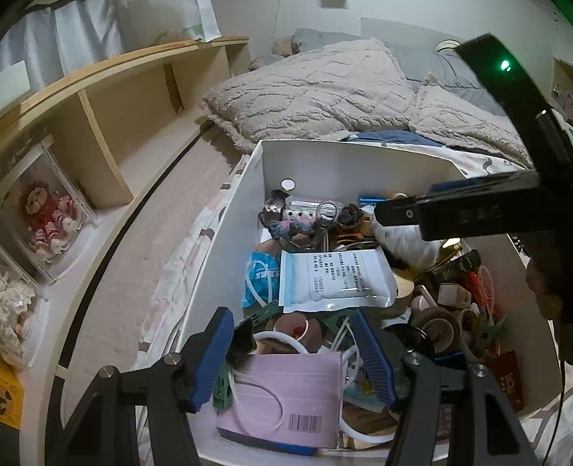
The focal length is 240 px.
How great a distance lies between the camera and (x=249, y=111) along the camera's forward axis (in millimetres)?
465

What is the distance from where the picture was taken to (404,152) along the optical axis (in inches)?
10.50

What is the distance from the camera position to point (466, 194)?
0.281 feet

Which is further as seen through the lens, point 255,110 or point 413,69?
point 413,69

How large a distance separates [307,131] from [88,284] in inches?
19.61

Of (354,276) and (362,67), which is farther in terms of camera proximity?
(362,67)

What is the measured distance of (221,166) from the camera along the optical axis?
1.604ft

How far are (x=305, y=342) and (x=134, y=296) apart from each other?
0.24m

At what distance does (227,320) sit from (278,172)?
0.784 feet

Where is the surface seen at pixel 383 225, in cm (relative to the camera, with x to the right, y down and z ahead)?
(6.7, -0.6, 15.8)

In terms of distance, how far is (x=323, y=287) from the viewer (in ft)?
0.61

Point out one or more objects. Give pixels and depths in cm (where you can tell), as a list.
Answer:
- white printed pouch [334, 277]: 19.2 cm
- pink pack [282, 400]: 12.6 cm
- clear case [310, 203]
- white box [231, 221]: 18.9 cm

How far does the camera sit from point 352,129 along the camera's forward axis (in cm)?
55.6

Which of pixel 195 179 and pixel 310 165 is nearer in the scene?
pixel 310 165

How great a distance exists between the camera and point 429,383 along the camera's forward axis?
0.177 ft

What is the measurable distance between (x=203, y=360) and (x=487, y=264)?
265 millimetres

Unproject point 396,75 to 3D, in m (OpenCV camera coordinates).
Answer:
(0.359, -0.536, 0.611)

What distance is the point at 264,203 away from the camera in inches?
12.73
